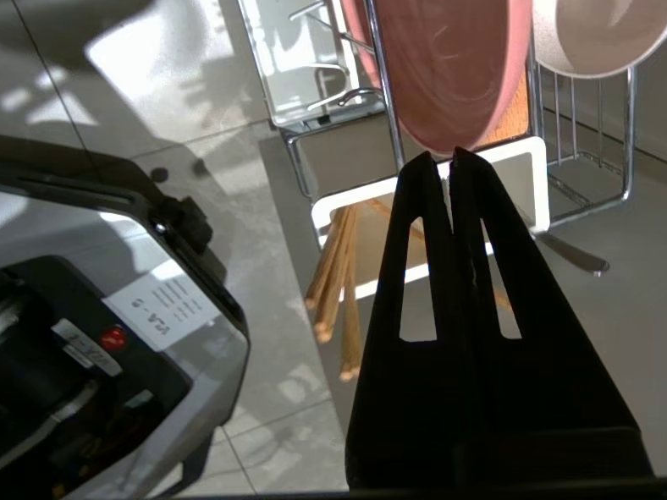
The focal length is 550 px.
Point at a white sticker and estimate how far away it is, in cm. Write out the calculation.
Position in the image: (161, 304)
Opposite edges: (130, 327), (196, 286)
Apparent size = √((196 - 130)² + (327 - 286)²) = 78 px
Real size ≈ 9.5 cm
Distance from the camera = focal length × real size / apparent size = 550 × 9.5 / 78 = 67.0 cm
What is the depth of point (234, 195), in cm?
91.6
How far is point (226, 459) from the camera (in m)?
1.116
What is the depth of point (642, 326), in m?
0.314
